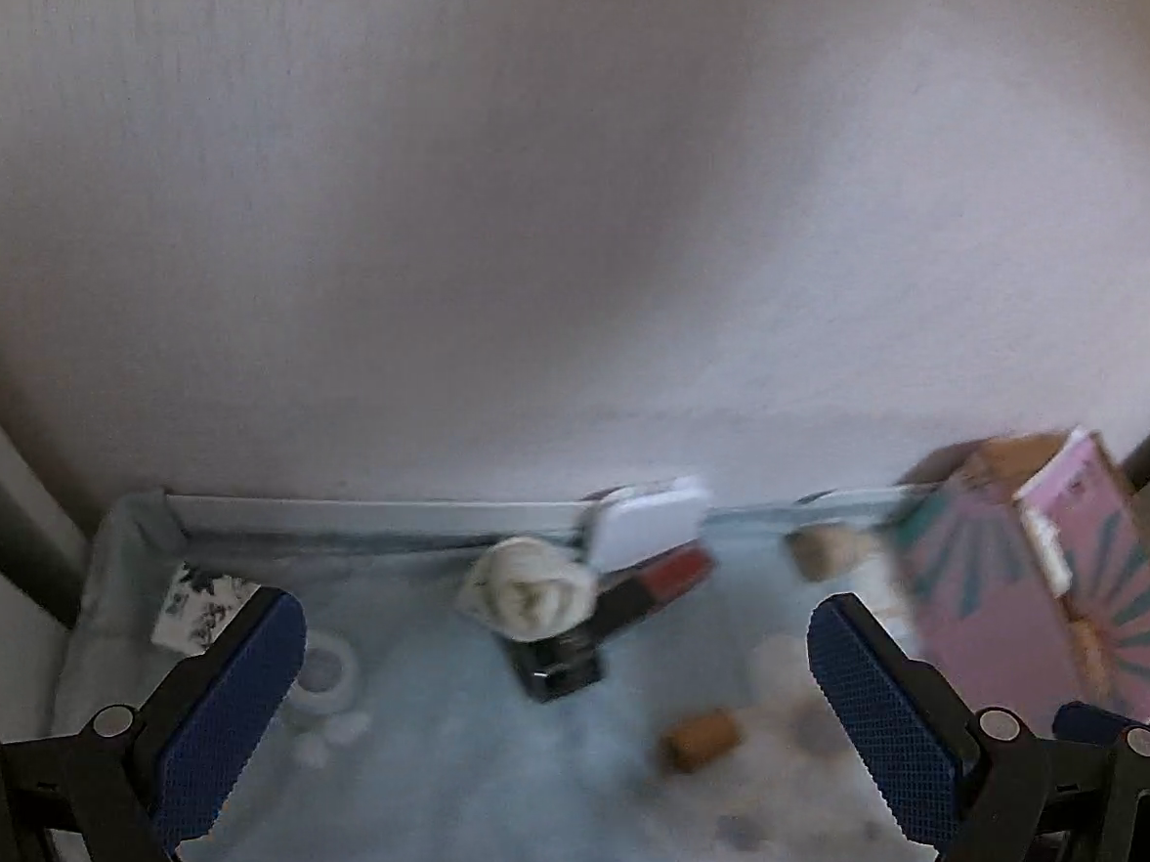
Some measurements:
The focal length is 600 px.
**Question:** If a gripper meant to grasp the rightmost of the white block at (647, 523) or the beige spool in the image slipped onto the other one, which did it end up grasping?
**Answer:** The white block.

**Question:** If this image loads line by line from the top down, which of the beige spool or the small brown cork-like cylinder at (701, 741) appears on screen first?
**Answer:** The beige spool.

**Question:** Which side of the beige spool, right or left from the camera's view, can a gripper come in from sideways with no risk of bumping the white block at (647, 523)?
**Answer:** Right.

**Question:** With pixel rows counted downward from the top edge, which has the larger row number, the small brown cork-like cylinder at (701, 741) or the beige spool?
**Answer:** The small brown cork-like cylinder.

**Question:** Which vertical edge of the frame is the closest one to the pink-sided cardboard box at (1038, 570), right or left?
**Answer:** Right.

